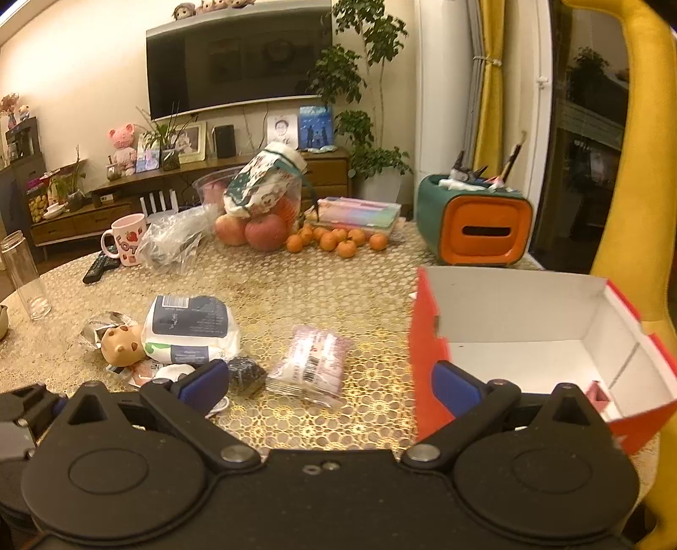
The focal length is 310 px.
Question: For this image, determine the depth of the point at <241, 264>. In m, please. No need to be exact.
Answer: 0.58 metres

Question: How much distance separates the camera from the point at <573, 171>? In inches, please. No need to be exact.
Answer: 52 inches

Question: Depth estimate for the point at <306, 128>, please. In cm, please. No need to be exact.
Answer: 181 centimetres

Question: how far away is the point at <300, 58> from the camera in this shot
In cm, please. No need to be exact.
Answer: 150 centimetres

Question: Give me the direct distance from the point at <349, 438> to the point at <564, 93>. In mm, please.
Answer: 1848 millimetres

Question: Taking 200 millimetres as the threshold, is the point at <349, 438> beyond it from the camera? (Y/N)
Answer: Y

